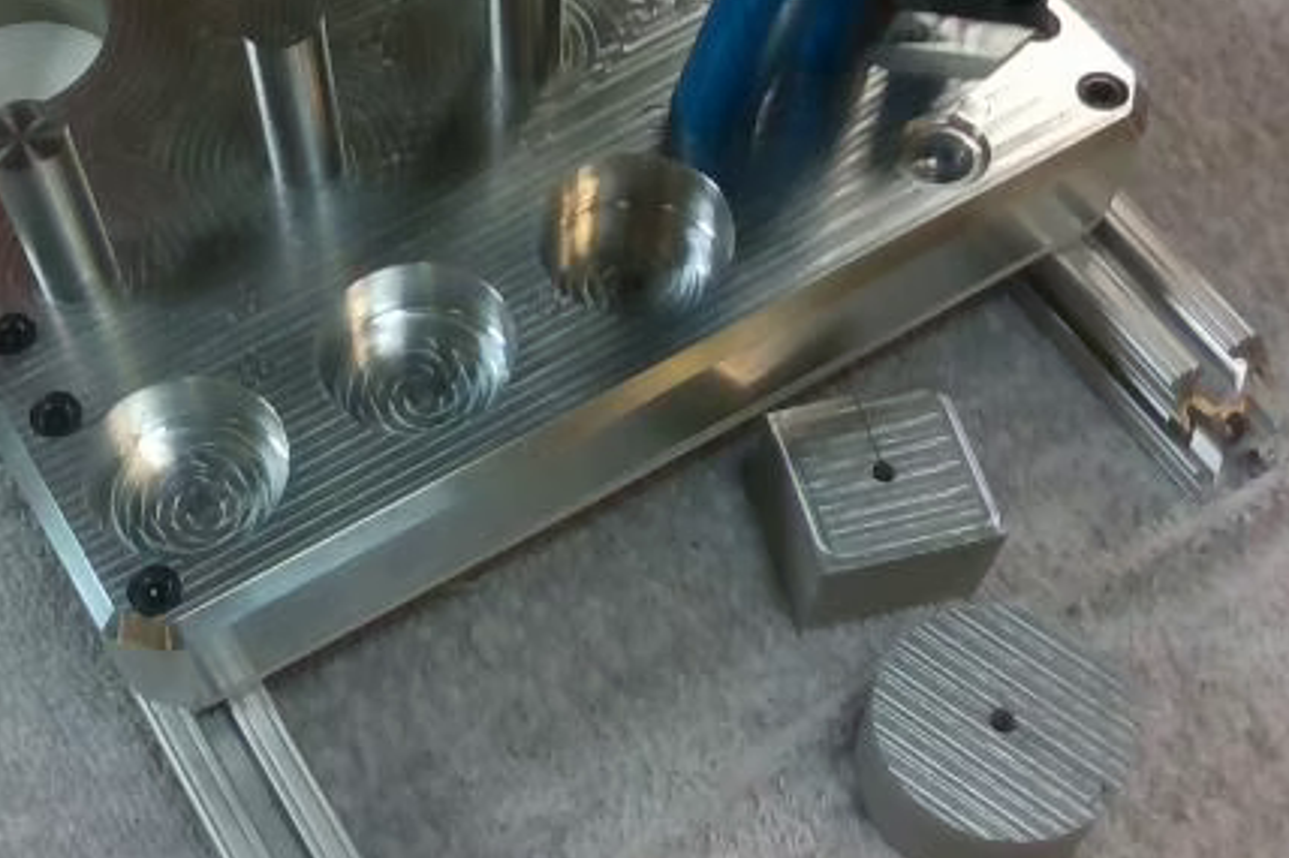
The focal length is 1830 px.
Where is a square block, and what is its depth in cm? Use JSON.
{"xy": [868, 489], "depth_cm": 36.4}
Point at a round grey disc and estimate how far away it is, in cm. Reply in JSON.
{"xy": [995, 745], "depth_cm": 34.0}
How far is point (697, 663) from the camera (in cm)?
37.9
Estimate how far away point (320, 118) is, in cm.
35.5
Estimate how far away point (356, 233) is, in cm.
36.5
